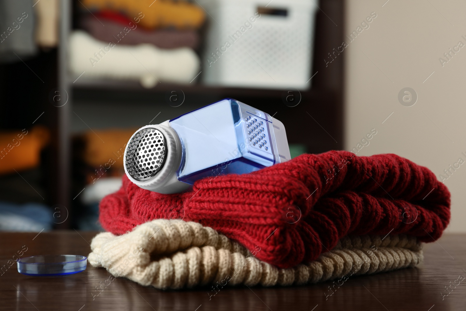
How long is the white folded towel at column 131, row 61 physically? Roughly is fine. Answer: ~271 millimeters
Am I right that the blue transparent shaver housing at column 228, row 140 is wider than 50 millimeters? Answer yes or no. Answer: Yes
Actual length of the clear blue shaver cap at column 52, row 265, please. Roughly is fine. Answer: ~59 millimeters
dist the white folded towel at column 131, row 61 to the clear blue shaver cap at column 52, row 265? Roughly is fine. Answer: ~894 millimeters
